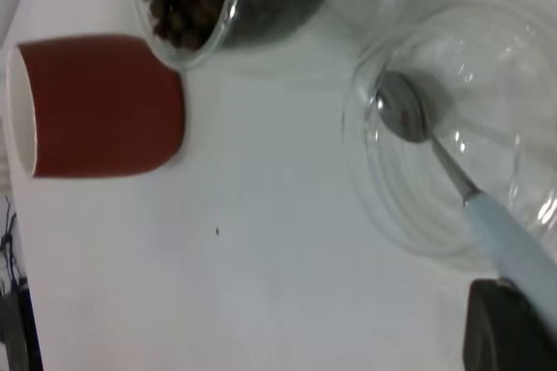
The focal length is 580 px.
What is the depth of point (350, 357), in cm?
26.7
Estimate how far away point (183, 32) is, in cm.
19.2
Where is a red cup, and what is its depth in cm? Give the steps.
Location: (97, 106)
Endpoints: (92, 35), (99, 176)
Size in the image = sqrt((99 - 92)^2 + (176 - 35)^2) = 141 px
Actual size ≈ 8.6 cm
Distance from the camera = focal length * actual size / size in the image = 580 * 8.6 / 141 = 35.4 cm
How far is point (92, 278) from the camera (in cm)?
59.5
